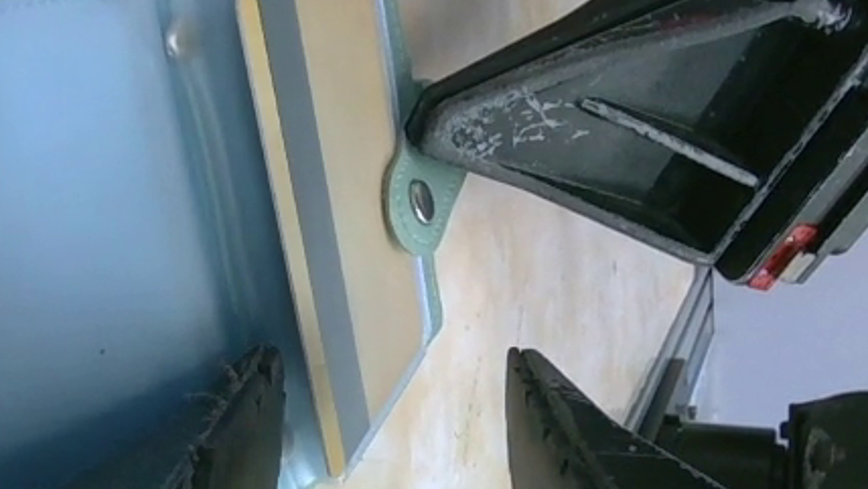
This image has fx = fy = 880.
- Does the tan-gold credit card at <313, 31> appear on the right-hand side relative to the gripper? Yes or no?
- no
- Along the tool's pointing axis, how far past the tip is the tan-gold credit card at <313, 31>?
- 0.047 m
